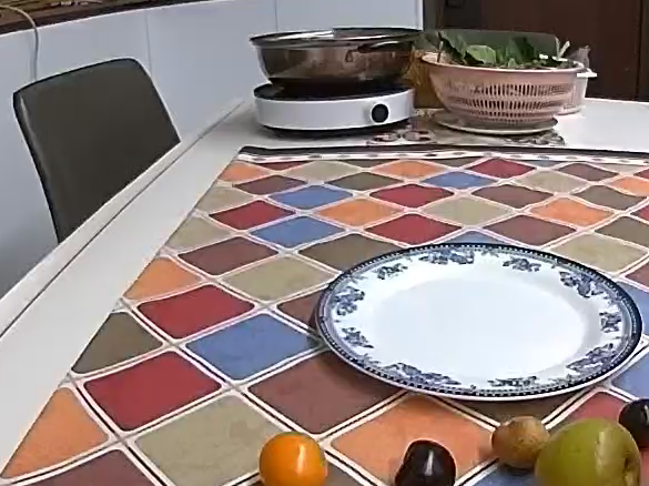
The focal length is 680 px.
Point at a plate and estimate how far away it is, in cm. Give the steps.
Position in the image: (468, 322)
Opposite edges: (316, 321), (640, 321)
Size in the image = 640 - 316 = 324 px
True size ≈ 21.5 cm
Depth = focal length × true size / size in the image = 680 × 21.5 / 324 = 45.1 cm
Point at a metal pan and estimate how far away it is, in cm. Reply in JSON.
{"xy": [320, 57], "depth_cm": 91.0}
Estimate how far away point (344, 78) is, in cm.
92.2
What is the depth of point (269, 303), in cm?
49.3
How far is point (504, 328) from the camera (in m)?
0.45
